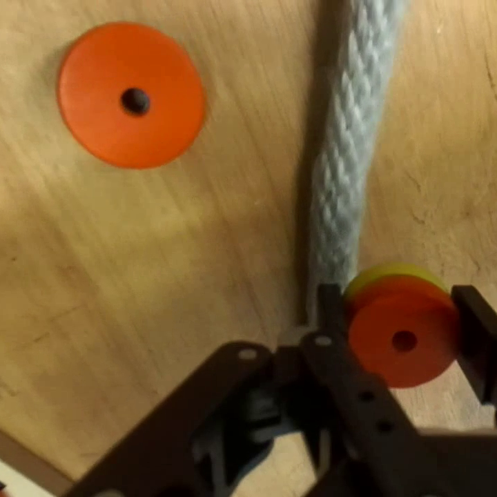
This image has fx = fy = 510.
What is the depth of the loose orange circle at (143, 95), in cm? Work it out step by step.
Actual size ~ 3.6 cm
Opposite edges: (57, 95), (205, 95)
Apparent size = 205 - 57 = 148 px
Distance = focal length * actual size / apparent size = 510 * 3.6 / 148 = 12.4 cm
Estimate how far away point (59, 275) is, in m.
0.165
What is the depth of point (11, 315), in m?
0.166
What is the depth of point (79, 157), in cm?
15.2
